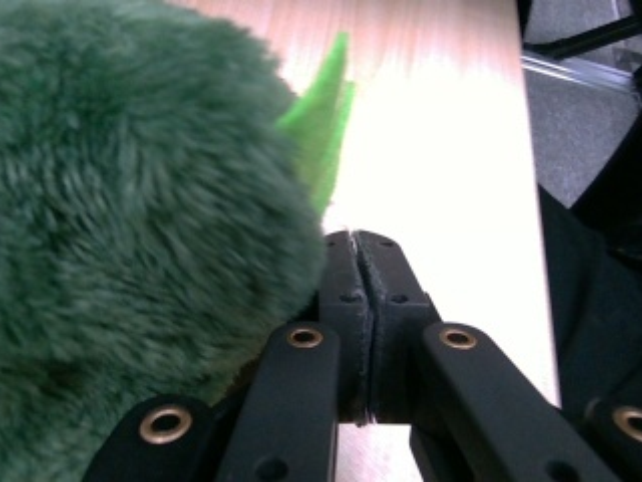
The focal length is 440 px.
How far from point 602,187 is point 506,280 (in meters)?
0.28

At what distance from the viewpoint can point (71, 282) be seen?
79 mm

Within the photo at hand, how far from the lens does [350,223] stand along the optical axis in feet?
0.45

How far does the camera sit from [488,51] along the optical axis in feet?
0.60

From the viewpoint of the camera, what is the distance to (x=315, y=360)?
6.6 cm

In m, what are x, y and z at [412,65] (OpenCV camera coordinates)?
(0.035, -0.068, 0.169)

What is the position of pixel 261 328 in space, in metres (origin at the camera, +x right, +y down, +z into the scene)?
(-0.011, 0.016, 0.078)

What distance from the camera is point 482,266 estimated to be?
0.14 metres

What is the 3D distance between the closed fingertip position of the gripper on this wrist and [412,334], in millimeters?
37

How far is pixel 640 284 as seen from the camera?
253 millimetres

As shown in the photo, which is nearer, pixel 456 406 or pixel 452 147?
pixel 456 406

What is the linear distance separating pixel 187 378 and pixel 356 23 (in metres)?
0.15

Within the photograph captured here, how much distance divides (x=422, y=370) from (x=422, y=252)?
0.07m

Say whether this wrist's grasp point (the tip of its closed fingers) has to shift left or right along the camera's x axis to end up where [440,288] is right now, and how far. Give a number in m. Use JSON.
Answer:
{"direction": "right", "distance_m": 0.028}

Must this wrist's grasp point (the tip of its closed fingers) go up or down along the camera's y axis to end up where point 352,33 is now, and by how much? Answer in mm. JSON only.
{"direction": "up", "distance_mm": 89}

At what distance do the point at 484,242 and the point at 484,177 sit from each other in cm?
2.5

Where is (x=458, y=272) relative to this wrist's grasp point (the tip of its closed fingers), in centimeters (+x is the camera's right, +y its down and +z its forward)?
(3.5, 0.2, 2.2)

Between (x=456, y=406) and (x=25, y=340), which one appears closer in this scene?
(x=456, y=406)

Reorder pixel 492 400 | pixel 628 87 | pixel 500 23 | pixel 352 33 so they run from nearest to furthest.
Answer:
pixel 492 400 → pixel 352 33 → pixel 500 23 → pixel 628 87

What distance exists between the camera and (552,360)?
0.427 ft

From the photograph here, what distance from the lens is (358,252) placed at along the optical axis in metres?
0.10

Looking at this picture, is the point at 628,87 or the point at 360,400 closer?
the point at 360,400

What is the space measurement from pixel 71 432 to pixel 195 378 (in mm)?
35

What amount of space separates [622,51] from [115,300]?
4.986 ft

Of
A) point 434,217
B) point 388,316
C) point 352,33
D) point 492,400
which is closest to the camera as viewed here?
point 492,400

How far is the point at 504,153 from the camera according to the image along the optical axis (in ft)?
0.53

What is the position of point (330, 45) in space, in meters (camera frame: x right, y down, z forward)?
(0.003, -0.074, 0.165)
